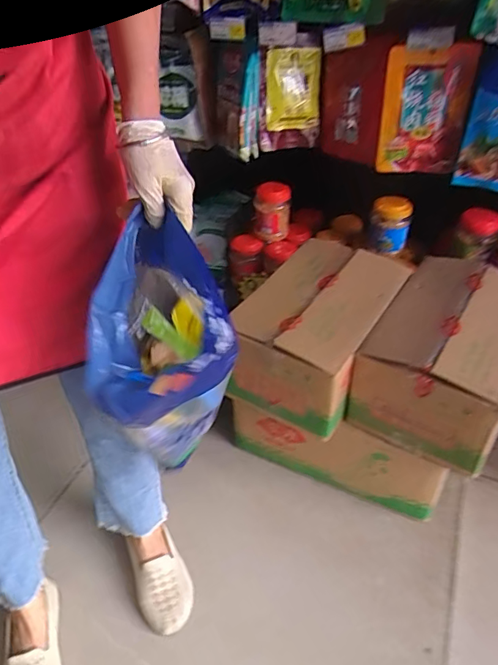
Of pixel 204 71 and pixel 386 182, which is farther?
pixel 386 182

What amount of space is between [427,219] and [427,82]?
1.107ft

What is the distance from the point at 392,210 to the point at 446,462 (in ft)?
1.965

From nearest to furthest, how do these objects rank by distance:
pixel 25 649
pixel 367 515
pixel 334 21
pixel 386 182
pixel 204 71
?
pixel 25 649 → pixel 334 21 → pixel 367 515 → pixel 204 71 → pixel 386 182

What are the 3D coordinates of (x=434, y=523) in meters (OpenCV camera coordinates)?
(0.383, 0.395, 1.004)

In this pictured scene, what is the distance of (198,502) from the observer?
1.021m

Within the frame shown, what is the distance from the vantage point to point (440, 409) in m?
0.807

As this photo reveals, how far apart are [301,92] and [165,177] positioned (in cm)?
76.6

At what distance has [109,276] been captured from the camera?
497 mm

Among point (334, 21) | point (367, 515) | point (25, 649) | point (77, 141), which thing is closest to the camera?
point (77, 141)

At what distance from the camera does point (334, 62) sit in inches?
42.61

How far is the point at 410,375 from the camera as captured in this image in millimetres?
802

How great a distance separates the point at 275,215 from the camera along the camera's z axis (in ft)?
4.179

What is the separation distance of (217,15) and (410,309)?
0.718m

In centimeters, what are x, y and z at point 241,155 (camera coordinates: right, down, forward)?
(-1.6, -41.5, 113.9)

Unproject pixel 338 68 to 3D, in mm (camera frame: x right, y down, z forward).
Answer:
(199, -585, 1078)

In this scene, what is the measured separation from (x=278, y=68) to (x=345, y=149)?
230 millimetres

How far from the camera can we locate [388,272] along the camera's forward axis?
1071 mm

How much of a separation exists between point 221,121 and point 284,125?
0.162m

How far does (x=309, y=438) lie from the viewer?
100.8 cm

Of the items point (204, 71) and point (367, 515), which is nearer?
point (367, 515)

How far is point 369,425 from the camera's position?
92.2cm
